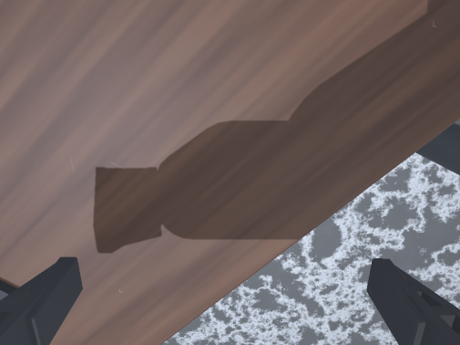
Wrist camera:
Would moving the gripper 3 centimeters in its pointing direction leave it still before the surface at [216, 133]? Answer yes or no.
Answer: no
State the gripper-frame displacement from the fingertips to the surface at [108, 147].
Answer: About 4.2 centimeters to the left, 4.2 centimeters up and 1.7 centimeters forward.
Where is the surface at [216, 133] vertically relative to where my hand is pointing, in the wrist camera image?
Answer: A correction of 4.7 centimeters up.
